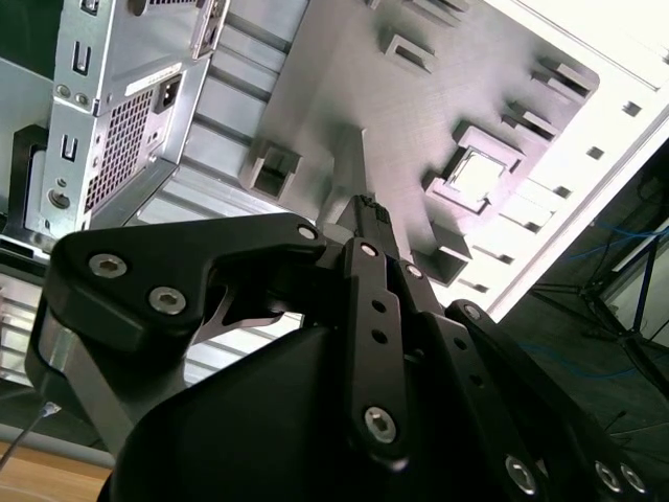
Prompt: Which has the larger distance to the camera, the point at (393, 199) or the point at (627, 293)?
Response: the point at (627, 293)

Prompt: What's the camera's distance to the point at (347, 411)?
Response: roughly 2.5 inches

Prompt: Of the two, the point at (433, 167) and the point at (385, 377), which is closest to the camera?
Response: the point at (385, 377)

